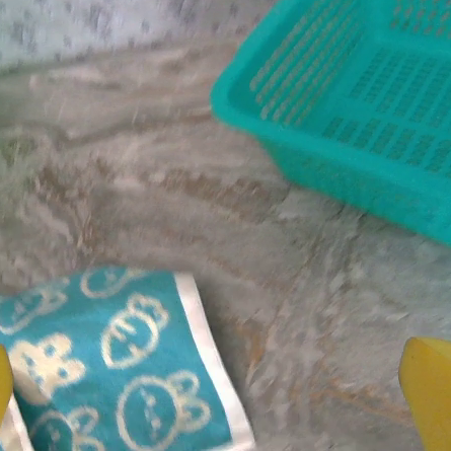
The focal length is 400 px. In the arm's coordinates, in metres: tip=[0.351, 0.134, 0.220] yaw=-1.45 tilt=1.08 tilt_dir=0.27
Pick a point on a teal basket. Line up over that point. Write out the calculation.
Teal basket: pixel (377, 82)
Going straight down, the gripper lands at: (290, 438)
Error right in the picture ≈ 0.125 m
Error up in the picture ≈ 0.289 m
Picture right, in the arm's axes = (cos(yaw), sin(yaw)) = (cos(-1.45), sin(-1.45)) = (0.121, -0.993)
Picture up, in the arm's axes = (-sin(yaw), cos(yaw)) = (0.993, 0.121)
Move = error right × picture right + error up × picture up = 0.125 × (0.121, -0.993) + 0.289 × (0.993, 0.121) = (0.302, -0.089) m
Target = tip + move = (0.351, 0.134) + (0.302, -0.089) = (0.653, 0.045) m
Length of the move = √(0.302² + (-0.089)²) = 0.315 m
Lined up to begin with (within 0.02 m)? 0.315 ≥ 0.02, so no
